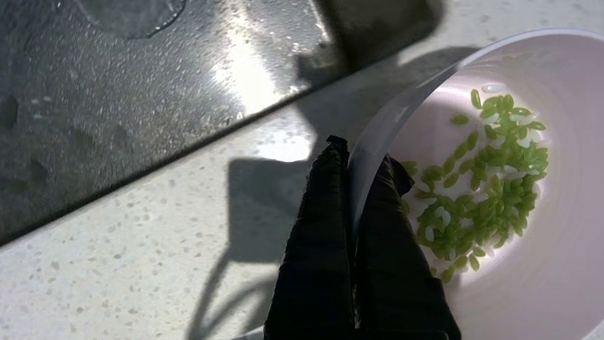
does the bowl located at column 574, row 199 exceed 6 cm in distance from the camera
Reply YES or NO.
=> YES.
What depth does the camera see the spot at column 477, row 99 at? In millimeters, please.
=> ~142 mm.
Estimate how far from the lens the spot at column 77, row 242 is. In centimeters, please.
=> ~18.1 cm.
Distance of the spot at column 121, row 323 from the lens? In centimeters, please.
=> ~18.5 cm.
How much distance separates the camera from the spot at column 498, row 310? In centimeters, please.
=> ~14.5 cm.
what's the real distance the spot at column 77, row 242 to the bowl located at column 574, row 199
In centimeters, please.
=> ~23.6 cm.
